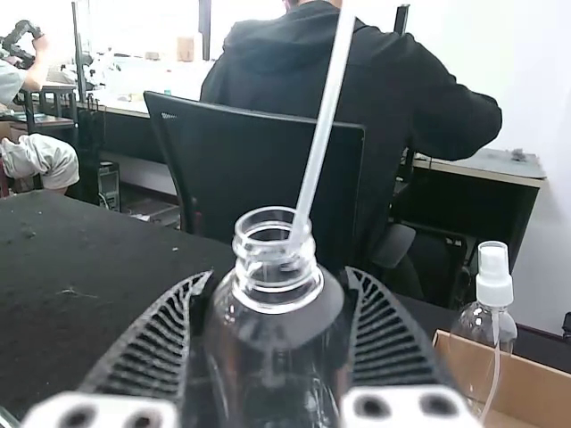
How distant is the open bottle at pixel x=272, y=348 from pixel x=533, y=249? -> 161.5 cm
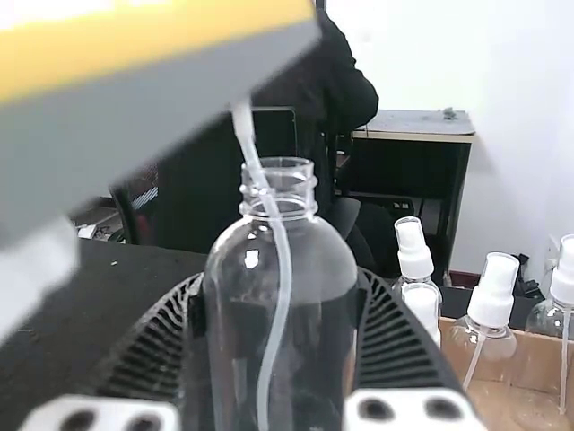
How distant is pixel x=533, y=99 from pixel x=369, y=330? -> 159.9 cm
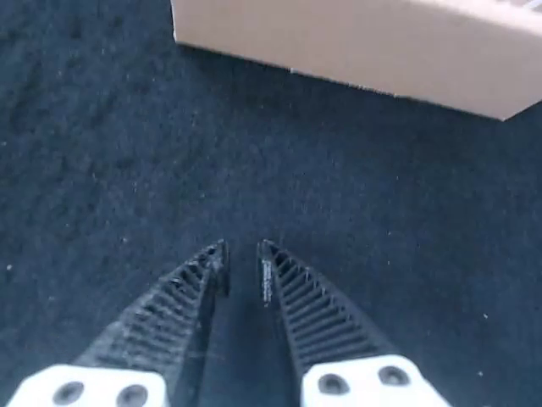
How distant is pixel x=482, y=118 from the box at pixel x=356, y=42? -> 8.5 cm
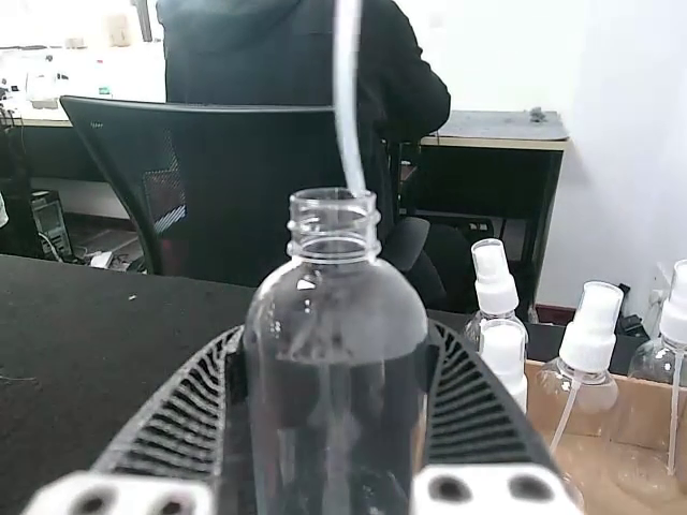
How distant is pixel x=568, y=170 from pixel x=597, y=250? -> 27.3 cm
